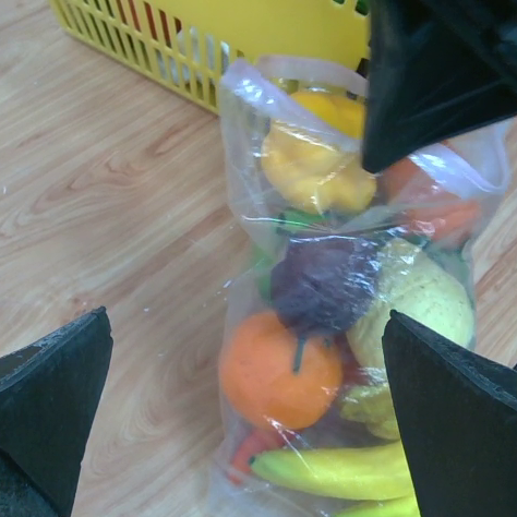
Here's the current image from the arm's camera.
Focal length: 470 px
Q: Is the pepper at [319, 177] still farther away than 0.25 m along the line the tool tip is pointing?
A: No.
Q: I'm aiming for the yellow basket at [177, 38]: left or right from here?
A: Left.
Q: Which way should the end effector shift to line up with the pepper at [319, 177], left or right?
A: Right.
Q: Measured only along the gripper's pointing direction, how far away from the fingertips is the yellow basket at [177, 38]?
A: 31 cm.
